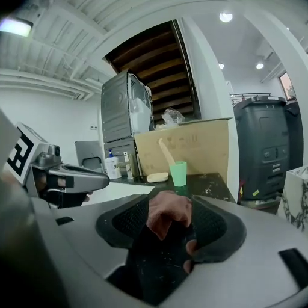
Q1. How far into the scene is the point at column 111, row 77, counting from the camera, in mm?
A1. approx. 1648 mm

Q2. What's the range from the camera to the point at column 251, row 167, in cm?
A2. approx. 50.8 cm

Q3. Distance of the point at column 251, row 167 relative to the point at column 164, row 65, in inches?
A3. approx. 79.4 in

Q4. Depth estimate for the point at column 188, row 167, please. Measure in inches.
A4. approx. 17.6 in

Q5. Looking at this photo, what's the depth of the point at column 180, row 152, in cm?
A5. approx. 44.2 cm

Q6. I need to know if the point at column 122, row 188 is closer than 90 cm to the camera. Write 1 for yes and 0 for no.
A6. 1

